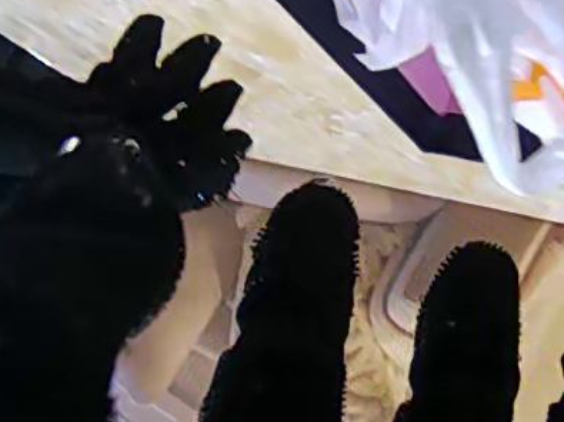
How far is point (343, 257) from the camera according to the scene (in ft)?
0.409

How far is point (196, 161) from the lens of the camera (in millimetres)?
329

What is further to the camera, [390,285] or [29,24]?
[29,24]

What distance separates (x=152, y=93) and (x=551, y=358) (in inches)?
11.96

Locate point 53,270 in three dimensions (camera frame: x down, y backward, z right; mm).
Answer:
(6, -77, -21)

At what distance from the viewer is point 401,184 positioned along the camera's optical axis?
61.9cm

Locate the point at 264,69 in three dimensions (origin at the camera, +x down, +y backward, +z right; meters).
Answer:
(-0.095, -0.531, -0.009)

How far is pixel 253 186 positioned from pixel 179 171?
0.433 m

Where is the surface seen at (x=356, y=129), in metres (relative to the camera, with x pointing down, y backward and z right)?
(-0.058, -0.551, 0.054)

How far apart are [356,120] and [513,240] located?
14.6 centimetres

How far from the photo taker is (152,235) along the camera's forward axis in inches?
3.37

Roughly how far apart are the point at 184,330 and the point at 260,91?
25.1 cm

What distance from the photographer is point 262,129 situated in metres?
0.674

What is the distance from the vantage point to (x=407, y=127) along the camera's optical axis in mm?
271

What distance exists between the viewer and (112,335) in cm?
7.8

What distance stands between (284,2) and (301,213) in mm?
124

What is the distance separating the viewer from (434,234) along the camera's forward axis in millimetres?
609

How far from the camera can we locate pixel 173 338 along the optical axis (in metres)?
0.729

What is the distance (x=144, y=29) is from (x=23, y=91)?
0.078m
